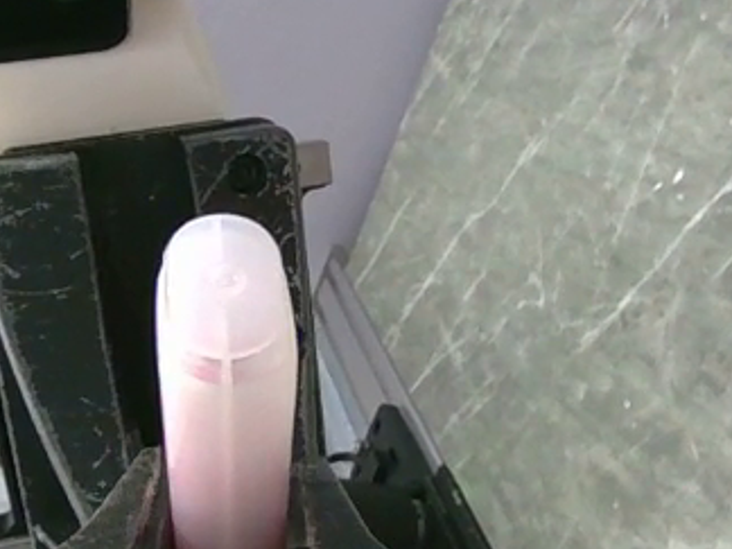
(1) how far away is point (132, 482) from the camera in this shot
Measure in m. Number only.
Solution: 0.128
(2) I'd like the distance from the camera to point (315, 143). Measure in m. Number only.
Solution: 0.211
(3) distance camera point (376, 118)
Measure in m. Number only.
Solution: 0.752
